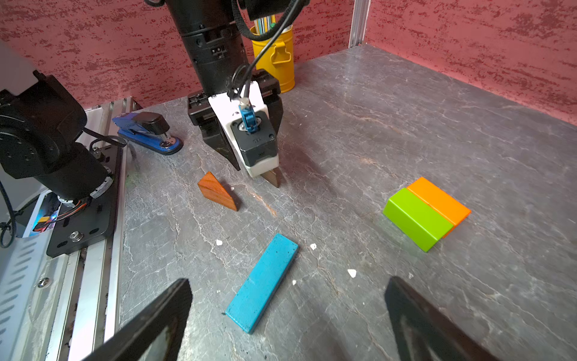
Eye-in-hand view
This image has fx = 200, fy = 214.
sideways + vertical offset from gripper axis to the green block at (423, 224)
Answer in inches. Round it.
right by 6 inches, down by 2 inches
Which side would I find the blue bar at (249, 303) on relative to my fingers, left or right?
left
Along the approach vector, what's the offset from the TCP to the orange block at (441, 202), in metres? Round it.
about 0.13 metres
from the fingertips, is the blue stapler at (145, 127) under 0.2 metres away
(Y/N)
N
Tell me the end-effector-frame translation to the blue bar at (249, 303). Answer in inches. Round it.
left by 1 inch, down by 4 inches, forward by 2 inches
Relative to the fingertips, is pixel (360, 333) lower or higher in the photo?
lower
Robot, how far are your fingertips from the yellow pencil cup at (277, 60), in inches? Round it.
about 17 inches
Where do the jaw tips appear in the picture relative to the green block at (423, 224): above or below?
below
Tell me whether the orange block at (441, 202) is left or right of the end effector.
right
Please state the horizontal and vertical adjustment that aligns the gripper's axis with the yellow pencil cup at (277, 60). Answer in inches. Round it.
left by 1 inch and up by 4 inches
